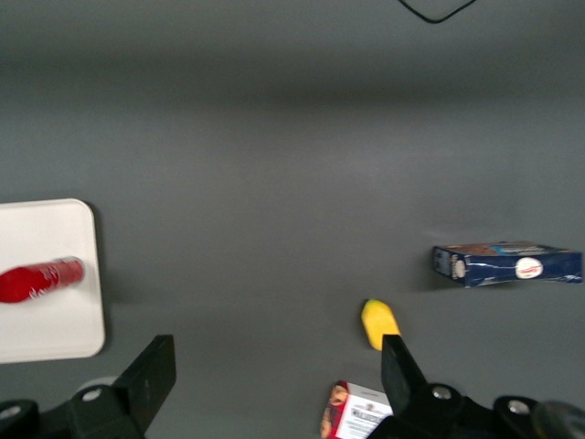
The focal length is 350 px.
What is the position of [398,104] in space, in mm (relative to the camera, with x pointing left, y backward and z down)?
(-165, -568, -187)

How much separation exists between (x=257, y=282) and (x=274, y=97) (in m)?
0.301

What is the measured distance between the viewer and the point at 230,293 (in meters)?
0.576

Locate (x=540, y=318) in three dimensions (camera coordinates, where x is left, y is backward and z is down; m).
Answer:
(-0.403, -0.576, 0.163)

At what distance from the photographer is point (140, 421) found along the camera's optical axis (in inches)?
4.41

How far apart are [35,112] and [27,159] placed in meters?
0.077

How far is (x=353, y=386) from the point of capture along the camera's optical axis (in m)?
0.568

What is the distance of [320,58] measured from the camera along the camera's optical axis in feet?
1.859

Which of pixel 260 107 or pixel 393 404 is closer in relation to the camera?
pixel 393 404

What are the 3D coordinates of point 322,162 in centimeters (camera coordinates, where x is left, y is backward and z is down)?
(-4.1, -57.0, -9.3)

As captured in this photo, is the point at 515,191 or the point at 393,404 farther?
the point at 515,191

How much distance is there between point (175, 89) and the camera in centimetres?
56.8

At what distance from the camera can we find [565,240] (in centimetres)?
57.2

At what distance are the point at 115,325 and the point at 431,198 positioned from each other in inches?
22.05

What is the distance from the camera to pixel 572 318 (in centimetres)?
57.6

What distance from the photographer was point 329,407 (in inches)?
22.40

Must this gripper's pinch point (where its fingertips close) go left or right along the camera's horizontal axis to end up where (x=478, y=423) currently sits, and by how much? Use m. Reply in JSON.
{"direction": "right", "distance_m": 0.056}

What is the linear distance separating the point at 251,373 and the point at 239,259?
0.191m

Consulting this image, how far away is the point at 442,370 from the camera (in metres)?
0.578

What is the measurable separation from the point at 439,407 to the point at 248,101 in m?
0.548

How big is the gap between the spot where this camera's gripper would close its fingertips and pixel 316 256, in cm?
42.1

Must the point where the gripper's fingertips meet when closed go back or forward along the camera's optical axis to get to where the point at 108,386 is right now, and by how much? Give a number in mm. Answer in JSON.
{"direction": "back", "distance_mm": 46}

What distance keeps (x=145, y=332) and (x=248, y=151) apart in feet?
1.124

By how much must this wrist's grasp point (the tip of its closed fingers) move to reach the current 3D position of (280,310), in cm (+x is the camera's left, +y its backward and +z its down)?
(1.7, -42.1, 9.5)
